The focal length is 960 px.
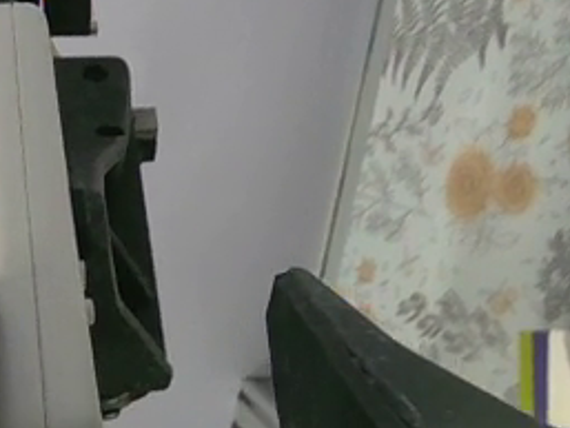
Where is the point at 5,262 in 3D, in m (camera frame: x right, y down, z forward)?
(-0.044, 0.008, 0.147)

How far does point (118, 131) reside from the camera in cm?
24.9

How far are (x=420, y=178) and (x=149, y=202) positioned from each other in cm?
22.6

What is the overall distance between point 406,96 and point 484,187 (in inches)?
4.19

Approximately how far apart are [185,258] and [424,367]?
69.6cm

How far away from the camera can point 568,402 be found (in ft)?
1.616

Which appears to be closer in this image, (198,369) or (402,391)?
(402,391)

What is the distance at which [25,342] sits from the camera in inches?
5.29

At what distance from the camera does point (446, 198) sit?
63.4cm

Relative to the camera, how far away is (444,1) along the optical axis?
655mm

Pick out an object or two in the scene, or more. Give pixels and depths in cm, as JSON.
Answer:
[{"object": "remote", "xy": [36, 340], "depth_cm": 13.5}]

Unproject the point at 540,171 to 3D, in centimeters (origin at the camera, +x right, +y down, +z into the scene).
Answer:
(14.0, -2.5, 56.8)

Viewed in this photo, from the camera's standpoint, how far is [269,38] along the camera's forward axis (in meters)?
0.778

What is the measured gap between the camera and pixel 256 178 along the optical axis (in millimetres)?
807

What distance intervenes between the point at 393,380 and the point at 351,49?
28.85 inches

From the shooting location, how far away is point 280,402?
0.469 ft
